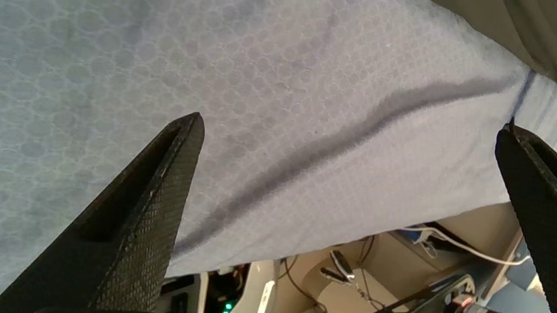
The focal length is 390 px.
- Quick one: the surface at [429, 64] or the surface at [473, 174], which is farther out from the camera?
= surface at [473, 174]
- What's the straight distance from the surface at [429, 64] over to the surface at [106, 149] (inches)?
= 8.6
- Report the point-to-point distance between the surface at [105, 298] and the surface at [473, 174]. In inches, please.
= 18.1
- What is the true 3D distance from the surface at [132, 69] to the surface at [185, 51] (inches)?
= 0.9
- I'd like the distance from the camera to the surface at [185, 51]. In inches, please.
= 6.3
